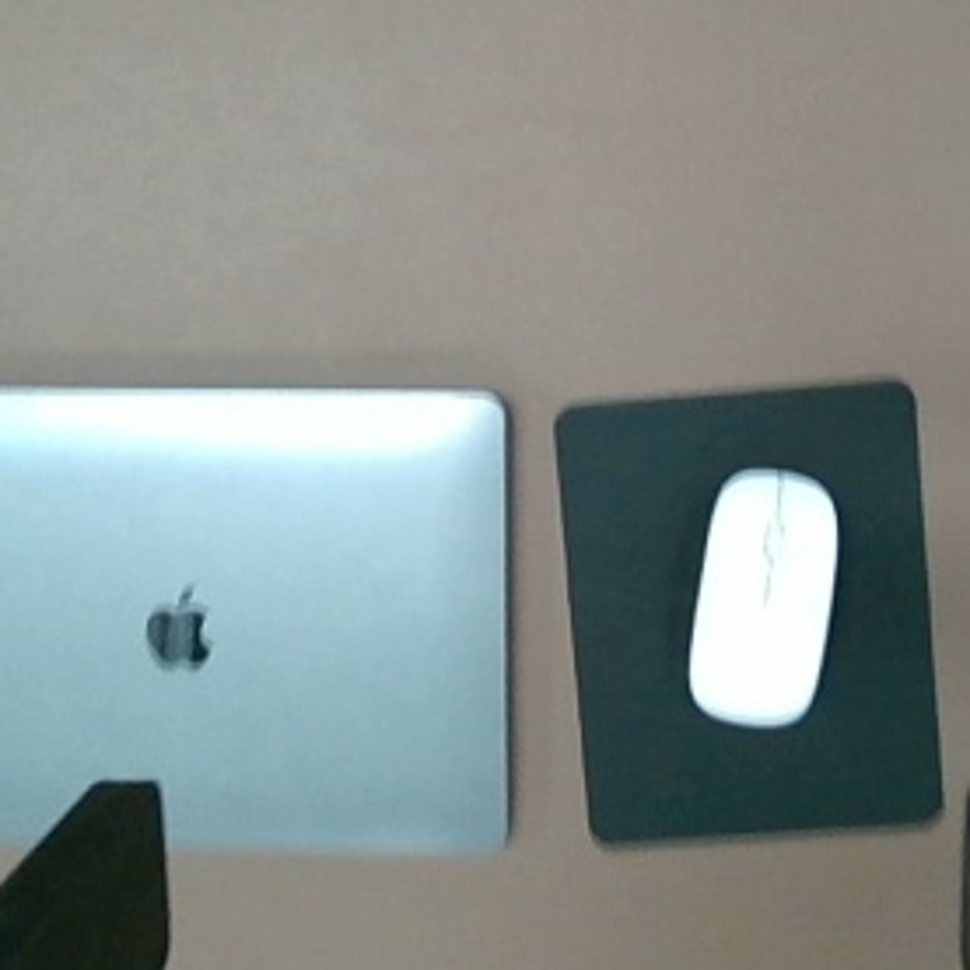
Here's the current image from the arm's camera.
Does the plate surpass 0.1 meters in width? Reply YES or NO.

I don't see a plate.

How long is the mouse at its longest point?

0.117 meters.

